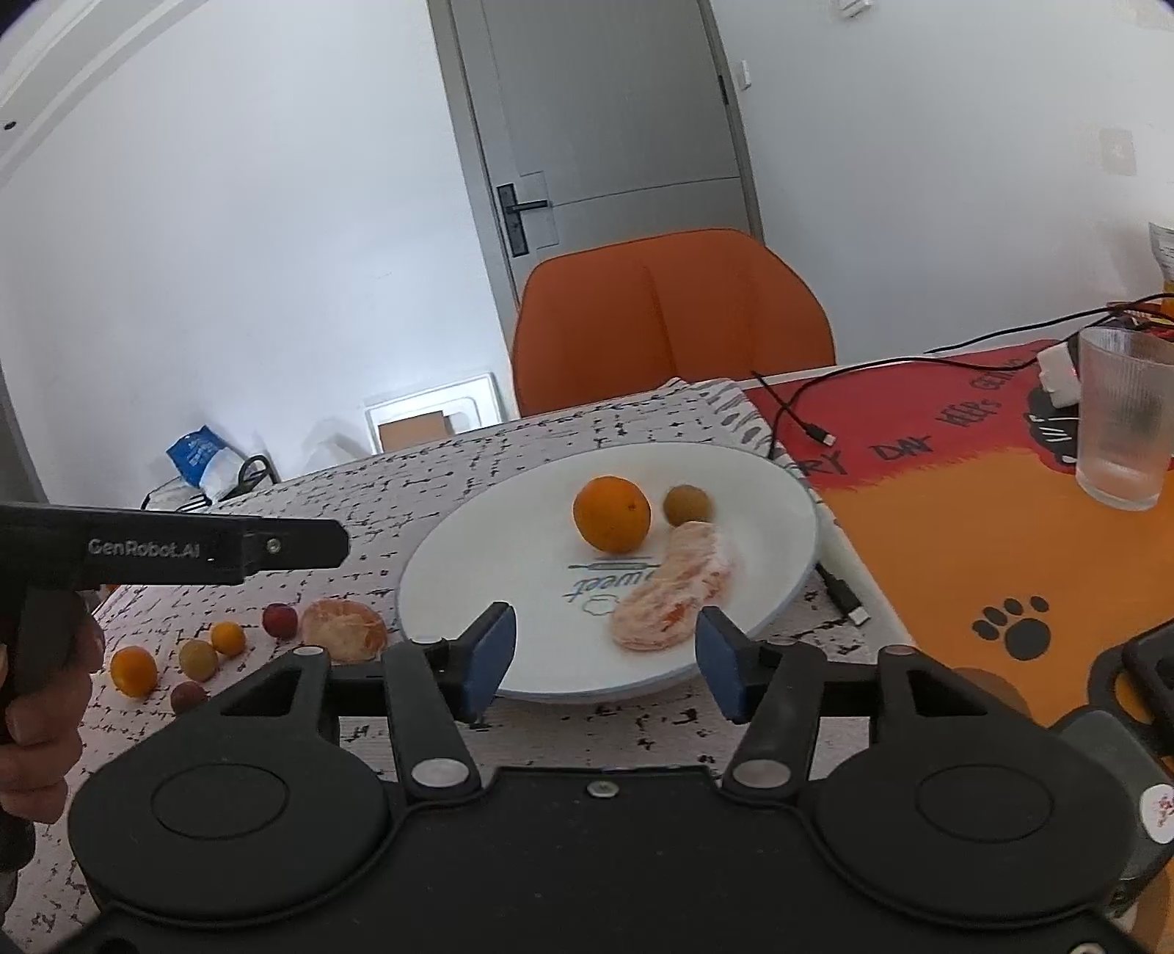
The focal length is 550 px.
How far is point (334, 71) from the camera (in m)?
1.282
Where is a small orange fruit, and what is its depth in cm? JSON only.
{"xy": [613, 514], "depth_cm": 29.1}
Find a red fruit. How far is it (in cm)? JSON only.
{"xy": [279, 617], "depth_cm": 29.3}
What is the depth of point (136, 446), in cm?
174.8
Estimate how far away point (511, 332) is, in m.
1.723
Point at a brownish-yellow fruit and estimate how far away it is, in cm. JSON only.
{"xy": [687, 501], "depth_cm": 30.1}
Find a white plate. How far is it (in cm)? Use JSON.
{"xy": [515, 548], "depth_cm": 31.9}
